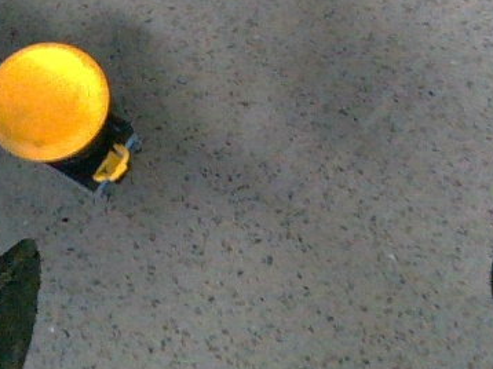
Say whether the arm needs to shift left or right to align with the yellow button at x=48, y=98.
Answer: left
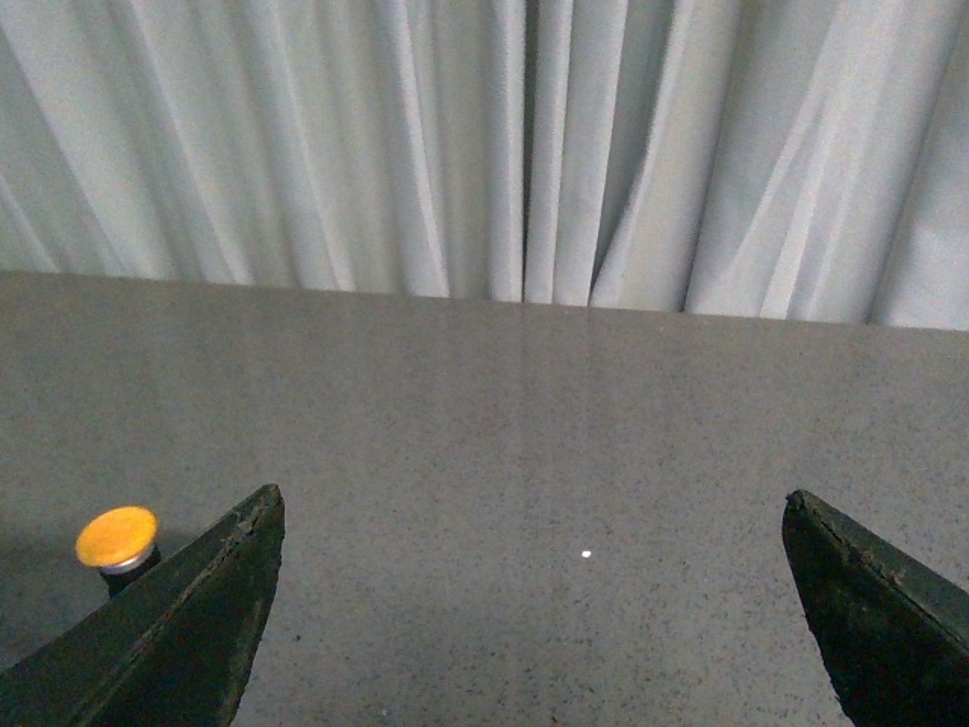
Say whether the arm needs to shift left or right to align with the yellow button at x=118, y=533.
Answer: left
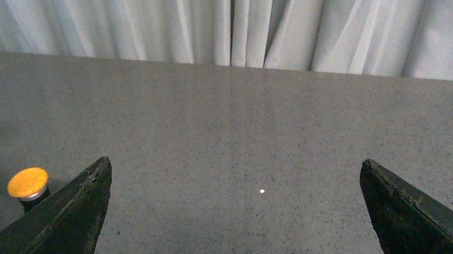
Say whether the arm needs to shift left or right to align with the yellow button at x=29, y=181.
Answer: left
